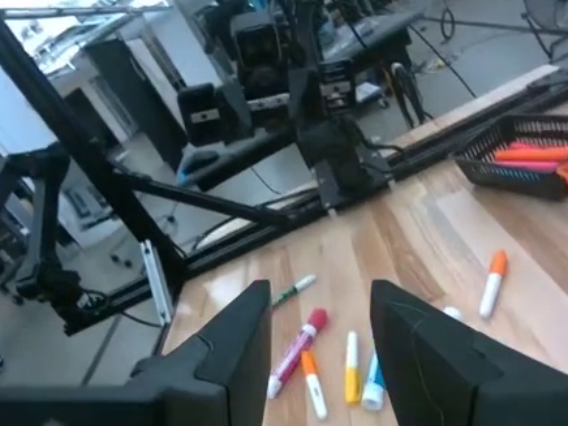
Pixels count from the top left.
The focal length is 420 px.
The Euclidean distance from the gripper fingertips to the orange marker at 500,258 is 39 cm.
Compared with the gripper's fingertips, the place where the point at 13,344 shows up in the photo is lower.
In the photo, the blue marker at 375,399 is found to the right of the gripper.
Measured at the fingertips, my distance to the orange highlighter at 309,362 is 36 cm.
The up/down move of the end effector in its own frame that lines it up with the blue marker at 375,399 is 22 cm down.
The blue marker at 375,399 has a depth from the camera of 37 cm.
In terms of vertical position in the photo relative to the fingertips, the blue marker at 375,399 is further down.
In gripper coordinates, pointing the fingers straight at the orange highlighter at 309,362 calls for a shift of 2 cm to the right and 24 cm down.
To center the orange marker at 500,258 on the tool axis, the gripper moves 22 cm to the right and 13 cm down.
